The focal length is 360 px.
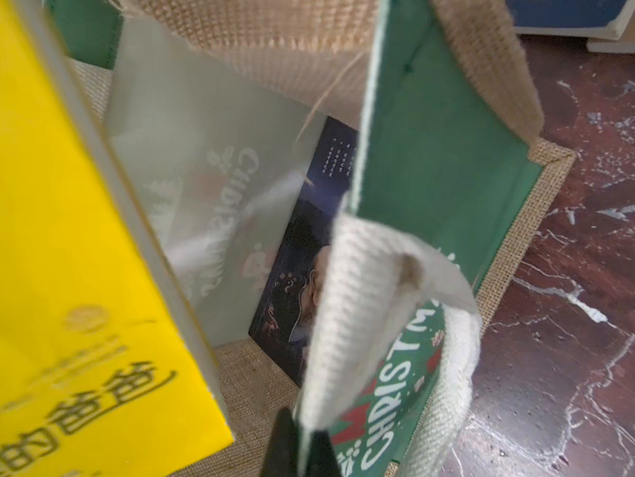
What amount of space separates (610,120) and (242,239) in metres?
0.256

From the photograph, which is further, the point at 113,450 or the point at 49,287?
the point at 113,450

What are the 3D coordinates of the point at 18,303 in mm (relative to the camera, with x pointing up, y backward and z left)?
(-12, -68, 59)

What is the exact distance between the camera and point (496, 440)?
26.0 centimetres

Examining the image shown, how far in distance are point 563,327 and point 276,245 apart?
0.216m

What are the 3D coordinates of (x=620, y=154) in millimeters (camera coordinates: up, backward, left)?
(47, -222, -179)

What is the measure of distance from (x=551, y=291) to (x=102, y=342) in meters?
0.256

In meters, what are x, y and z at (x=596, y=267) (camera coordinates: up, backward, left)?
(-0.016, -0.229, -0.168)

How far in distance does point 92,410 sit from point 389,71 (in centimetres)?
10.2

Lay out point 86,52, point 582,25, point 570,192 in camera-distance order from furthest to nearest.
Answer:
point 570,192 → point 582,25 → point 86,52

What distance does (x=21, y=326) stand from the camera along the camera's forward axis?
71 millimetres

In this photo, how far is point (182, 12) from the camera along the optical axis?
3.31 inches

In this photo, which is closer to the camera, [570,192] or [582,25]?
[582,25]

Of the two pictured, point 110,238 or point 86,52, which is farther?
point 86,52

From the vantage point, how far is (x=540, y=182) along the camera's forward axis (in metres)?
0.241

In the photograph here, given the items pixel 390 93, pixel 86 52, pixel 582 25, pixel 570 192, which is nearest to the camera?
pixel 390 93

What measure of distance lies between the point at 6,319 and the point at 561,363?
280 mm

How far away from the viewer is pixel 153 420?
102 mm

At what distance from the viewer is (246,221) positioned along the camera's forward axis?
0.931 feet

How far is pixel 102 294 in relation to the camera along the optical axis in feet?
0.247

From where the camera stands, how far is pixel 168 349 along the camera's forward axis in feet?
0.297

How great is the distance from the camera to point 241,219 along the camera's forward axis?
0.916ft

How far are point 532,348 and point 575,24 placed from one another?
187 millimetres
